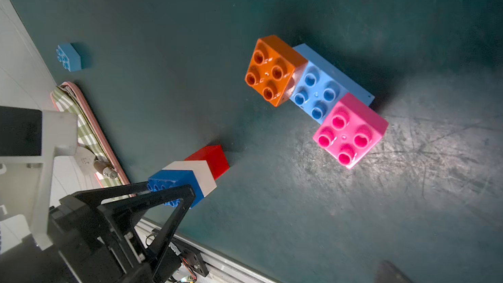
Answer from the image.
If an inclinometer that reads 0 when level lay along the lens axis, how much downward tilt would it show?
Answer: approximately 44 degrees
